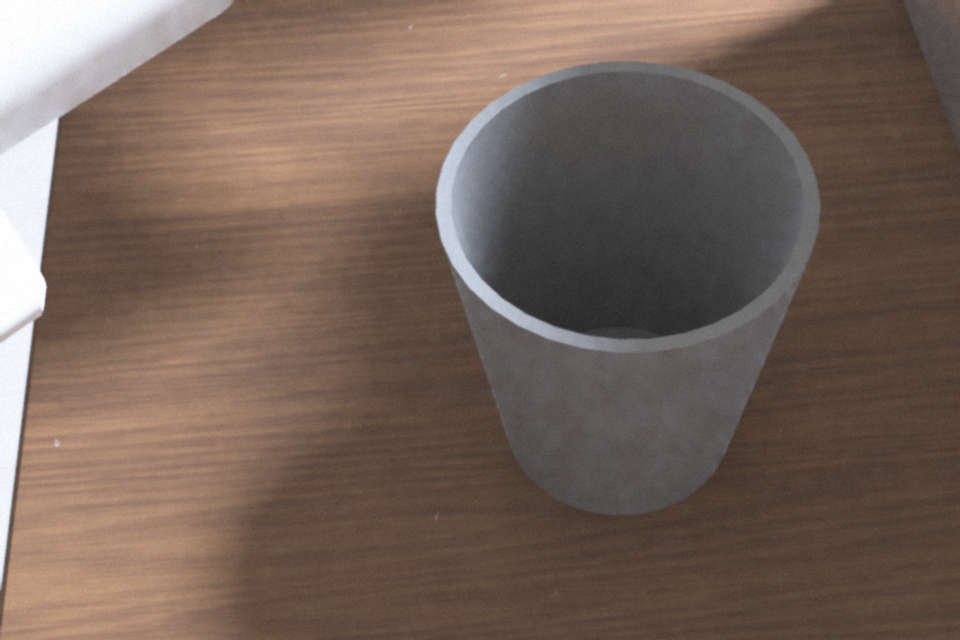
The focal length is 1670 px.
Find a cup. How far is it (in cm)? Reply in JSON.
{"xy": [625, 255], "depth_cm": 38.9}
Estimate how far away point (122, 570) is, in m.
0.376
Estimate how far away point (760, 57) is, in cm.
46.3
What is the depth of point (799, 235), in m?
0.326
